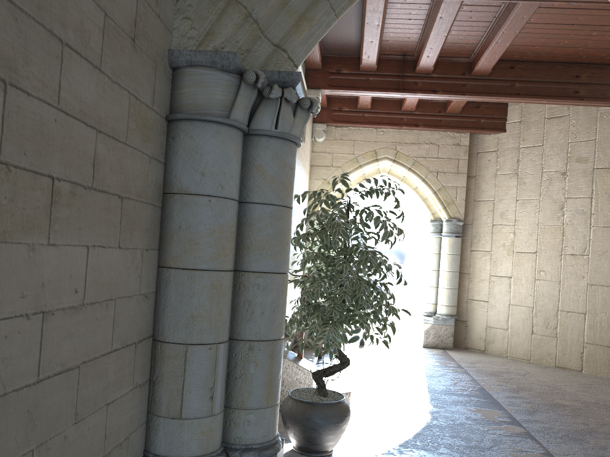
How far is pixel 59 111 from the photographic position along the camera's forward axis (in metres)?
1.11

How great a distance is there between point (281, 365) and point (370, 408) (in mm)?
2396

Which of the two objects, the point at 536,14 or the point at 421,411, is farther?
the point at 536,14

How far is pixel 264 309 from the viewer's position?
6.01 ft

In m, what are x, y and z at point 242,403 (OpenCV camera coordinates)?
(-0.21, 0.59, 1.80)

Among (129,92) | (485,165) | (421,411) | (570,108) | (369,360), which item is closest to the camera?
(129,92)

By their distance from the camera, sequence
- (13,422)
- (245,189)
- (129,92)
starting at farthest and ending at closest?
(245,189)
(129,92)
(13,422)

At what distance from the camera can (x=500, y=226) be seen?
282 inches

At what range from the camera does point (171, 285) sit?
1.68m

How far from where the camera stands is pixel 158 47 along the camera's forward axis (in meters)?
1.63

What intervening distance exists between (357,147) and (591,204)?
298 centimetres

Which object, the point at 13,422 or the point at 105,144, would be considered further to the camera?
the point at 105,144

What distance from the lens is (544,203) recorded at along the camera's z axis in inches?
266

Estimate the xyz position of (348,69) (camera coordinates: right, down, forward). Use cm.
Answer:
(47, -172, 595)

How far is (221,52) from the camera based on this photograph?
5.60ft

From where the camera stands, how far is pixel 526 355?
265 inches

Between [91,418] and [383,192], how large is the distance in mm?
2102

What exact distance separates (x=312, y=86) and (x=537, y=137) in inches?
119

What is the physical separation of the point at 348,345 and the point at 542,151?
346 cm

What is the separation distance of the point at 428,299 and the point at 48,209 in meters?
6.85

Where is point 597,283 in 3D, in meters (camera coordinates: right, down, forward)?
(3.34, 0.63, 6.19)

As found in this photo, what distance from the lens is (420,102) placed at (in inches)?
289

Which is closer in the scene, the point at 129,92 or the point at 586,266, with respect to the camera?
the point at 129,92
